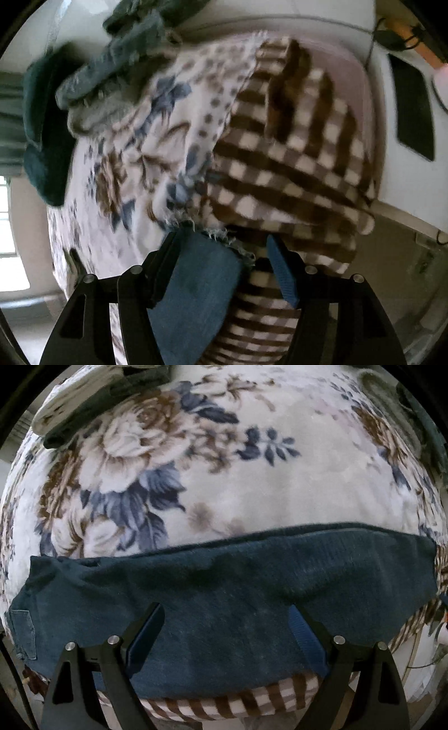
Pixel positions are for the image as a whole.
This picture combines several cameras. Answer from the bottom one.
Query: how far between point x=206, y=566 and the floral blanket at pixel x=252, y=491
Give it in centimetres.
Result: 8.3 cm
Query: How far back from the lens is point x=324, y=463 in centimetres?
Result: 15.7 cm
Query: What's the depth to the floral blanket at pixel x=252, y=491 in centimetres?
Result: 15.7 cm
